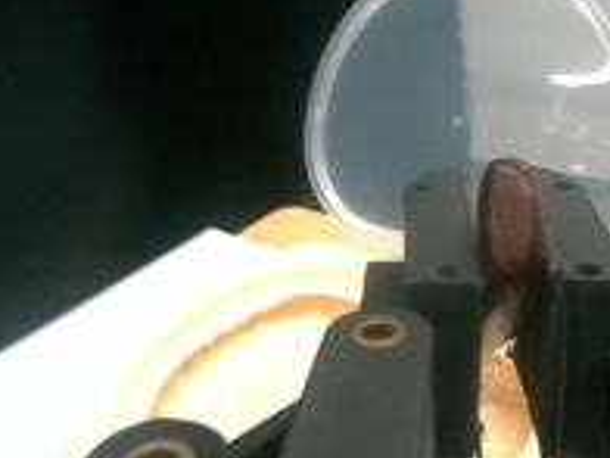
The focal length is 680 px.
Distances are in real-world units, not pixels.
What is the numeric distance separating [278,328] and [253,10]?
1283 mm

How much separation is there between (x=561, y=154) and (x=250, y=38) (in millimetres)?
1322

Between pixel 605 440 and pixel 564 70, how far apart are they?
188mm

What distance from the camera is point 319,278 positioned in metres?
0.31

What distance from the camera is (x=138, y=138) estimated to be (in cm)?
135.5

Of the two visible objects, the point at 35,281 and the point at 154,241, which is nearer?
the point at 35,281

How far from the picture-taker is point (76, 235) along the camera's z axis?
1313mm

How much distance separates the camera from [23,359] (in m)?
0.58

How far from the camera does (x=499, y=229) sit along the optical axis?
87 mm

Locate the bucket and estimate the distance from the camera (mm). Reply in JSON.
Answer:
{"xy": [284, 328], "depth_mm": 309}

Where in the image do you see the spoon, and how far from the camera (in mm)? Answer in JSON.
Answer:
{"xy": [508, 222], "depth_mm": 87}

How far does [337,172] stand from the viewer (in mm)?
324

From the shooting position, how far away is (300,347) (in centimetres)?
29.8

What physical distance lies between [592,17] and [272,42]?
4.472 ft

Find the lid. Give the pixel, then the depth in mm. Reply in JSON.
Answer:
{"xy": [477, 95], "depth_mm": 267}

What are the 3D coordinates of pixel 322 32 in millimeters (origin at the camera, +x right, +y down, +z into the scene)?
(42, -438, 1505)

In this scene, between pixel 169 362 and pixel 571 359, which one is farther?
pixel 169 362

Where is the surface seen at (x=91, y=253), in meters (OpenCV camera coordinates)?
(-0.382, 0.043, 1.340)

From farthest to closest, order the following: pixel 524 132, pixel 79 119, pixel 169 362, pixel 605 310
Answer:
pixel 79 119 → pixel 169 362 → pixel 524 132 → pixel 605 310

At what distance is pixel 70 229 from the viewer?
1.30 meters
